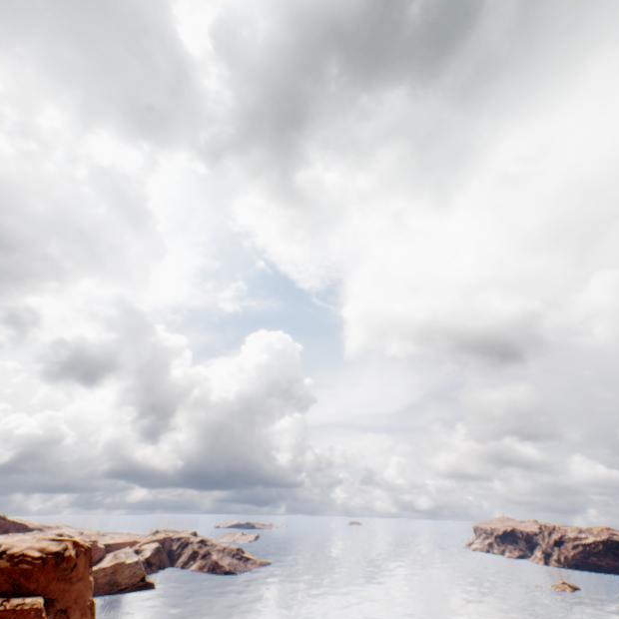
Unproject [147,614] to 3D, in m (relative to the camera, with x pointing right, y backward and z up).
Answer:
(-37.80, -75.00, -70.82)

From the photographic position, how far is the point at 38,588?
112 feet

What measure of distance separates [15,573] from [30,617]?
206 inches

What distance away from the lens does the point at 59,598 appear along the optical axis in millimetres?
35349

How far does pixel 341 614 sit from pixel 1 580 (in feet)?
245

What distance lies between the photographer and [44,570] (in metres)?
35.0

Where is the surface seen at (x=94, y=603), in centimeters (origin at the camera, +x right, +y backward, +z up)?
(-2739, -4101, -3727)

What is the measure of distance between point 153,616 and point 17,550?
58324 mm

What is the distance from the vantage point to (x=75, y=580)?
127 ft

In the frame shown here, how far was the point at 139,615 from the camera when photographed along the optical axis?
74264 millimetres

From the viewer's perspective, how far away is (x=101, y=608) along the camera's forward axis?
257ft

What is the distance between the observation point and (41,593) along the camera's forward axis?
3411cm

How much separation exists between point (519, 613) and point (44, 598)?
338 feet

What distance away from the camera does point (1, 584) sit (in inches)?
1285

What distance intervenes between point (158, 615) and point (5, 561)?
60390 mm

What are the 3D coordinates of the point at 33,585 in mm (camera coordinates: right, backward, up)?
(-29023, -33893, -28865)

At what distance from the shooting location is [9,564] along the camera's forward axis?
33.8 metres

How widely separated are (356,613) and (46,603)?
72874mm
